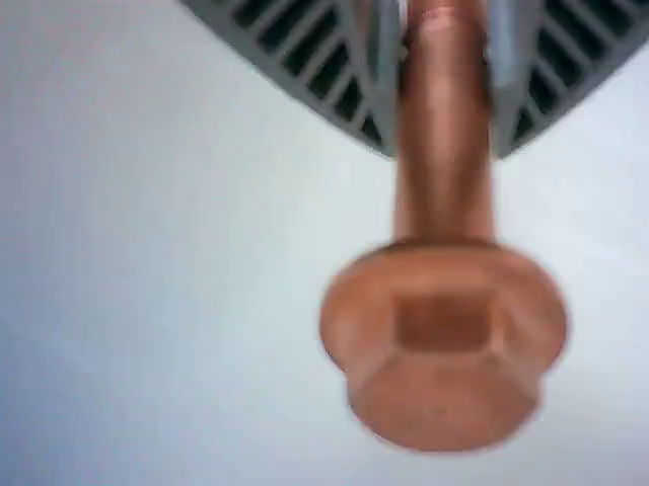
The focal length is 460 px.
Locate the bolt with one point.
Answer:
[443, 335]

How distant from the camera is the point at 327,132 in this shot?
0.443 ft

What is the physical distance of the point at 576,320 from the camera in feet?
0.522

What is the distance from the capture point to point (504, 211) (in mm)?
141

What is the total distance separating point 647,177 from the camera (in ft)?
0.429
